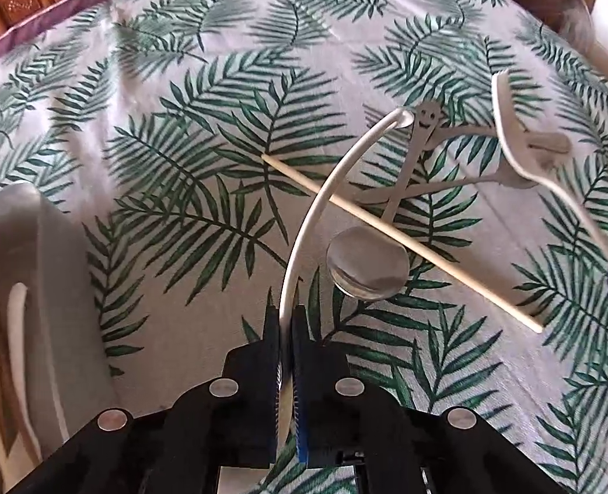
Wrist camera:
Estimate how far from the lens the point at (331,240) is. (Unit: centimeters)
About 19.4 centimeters
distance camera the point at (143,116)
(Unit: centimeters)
About 24.2 centimeters
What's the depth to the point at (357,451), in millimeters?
About 67 millimeters
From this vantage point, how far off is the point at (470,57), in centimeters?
About 26.8 centimeters
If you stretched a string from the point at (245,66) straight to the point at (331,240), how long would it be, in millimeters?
About 171 millimeters
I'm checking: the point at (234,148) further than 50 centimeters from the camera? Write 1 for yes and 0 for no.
0
